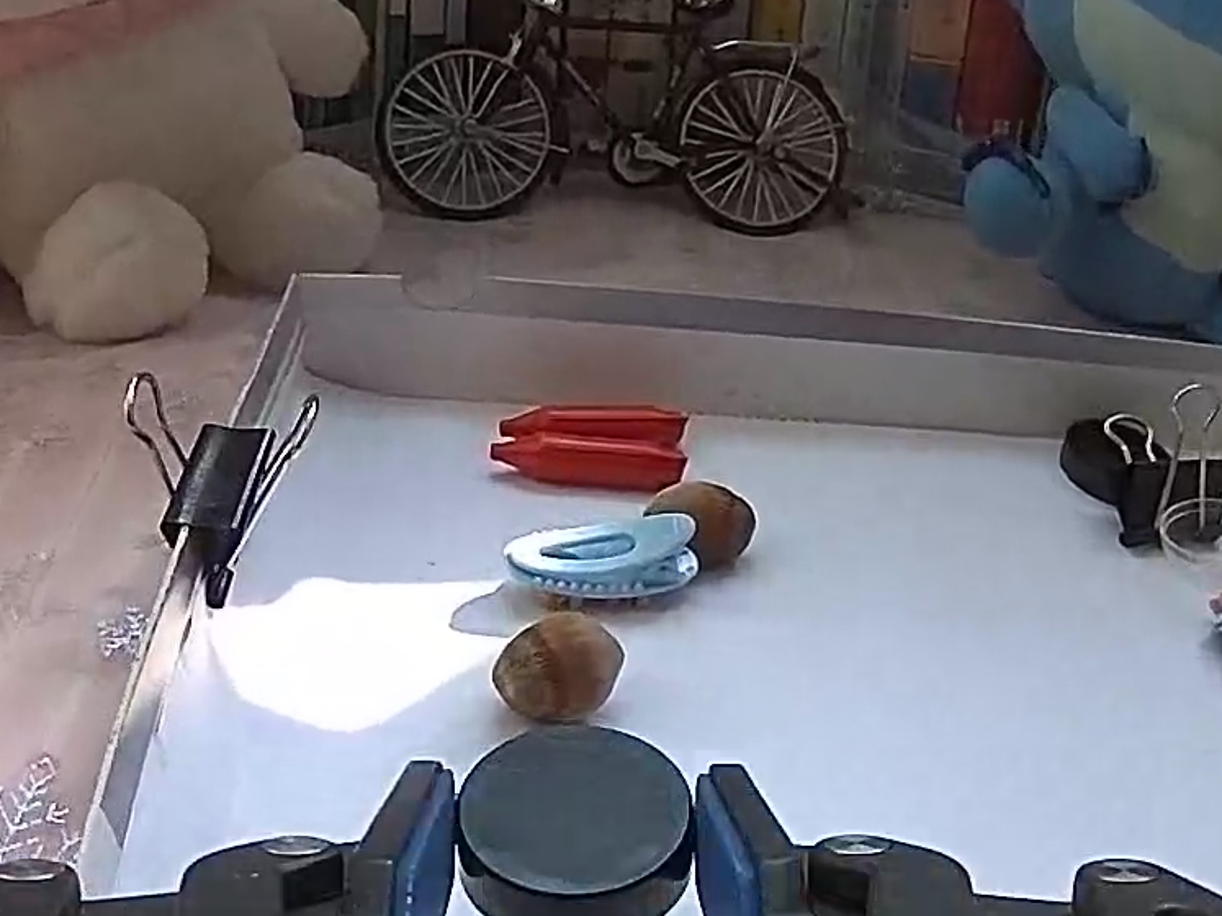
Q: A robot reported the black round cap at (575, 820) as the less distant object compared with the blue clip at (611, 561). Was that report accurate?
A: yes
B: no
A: A
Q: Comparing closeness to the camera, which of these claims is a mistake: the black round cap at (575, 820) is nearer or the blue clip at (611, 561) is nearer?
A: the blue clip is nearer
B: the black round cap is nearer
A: A
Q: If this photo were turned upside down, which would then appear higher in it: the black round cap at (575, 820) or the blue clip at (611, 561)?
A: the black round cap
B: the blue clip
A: A
